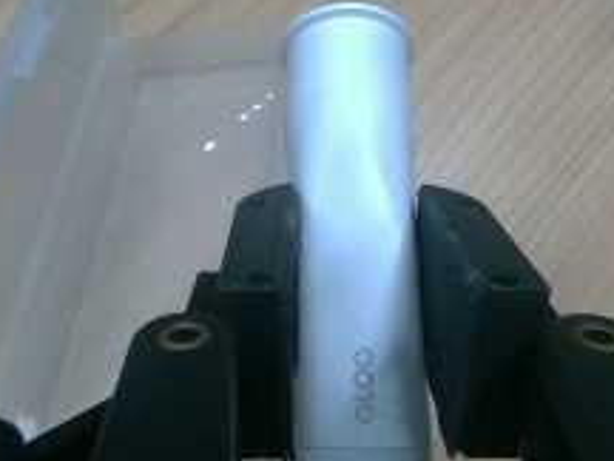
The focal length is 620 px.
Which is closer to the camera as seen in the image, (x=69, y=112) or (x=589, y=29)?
(x=69, y=112)

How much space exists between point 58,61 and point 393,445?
140 millimetres

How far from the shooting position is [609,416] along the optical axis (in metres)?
0.06

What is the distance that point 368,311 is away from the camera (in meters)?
0.09

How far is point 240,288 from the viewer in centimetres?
7.4

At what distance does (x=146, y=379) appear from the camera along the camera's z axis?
0.210 ft

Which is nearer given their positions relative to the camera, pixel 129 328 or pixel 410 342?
pixel 410 342

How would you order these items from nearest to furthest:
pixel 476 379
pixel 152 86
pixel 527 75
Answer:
1. pixel 476 379
2. pixel 527 75
3. pixel 152 86

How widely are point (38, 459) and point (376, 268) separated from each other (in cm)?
4.9

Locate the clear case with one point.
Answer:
(24, 206)

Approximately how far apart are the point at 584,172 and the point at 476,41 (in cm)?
7.2

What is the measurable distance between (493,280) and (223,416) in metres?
0.04

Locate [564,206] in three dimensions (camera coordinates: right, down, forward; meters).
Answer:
(0.080, -0.008, 0.191)

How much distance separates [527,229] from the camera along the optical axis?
0.19 metres

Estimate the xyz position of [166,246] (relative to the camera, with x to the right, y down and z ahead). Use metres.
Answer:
(-0.048, 0.005, 0.210)

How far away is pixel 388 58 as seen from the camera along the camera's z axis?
0.330 ft

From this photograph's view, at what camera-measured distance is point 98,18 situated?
0.21 metres

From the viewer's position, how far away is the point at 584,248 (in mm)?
182
